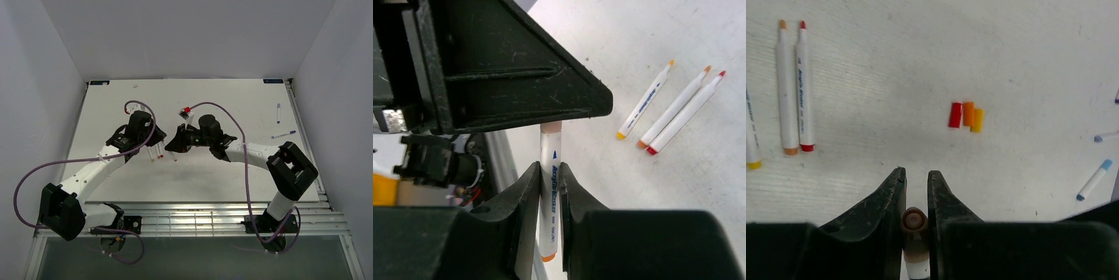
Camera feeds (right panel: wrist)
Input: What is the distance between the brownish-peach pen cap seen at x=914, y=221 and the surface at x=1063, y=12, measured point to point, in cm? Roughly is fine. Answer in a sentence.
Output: The estimated distance from the surface at x=1063, y=12 to the brownish-peach pen cap seen at x=914, y=221 is 45 cm.
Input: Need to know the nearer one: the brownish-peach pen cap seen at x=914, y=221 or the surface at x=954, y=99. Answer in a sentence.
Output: In the comparison between the brownish-peach pen cap seen at x=914, y=221 and the surface at x=954, y=99, the closer to the camera is the brownish-peach pen cap seen at x=914, y=221.
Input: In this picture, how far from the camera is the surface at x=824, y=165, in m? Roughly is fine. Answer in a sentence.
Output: In camera coordinates, the surface at x=824, y=165 has a depth of 0.28 m.
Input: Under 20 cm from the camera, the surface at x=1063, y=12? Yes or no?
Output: no
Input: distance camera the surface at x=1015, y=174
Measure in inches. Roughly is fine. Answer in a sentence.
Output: The surface at x=1015, y=174 sits 18 in from the camera.
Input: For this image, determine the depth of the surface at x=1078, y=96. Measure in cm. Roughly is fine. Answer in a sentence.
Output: From where the picture was taken, the surface at x=1078, y=96 is about 51 cm away.
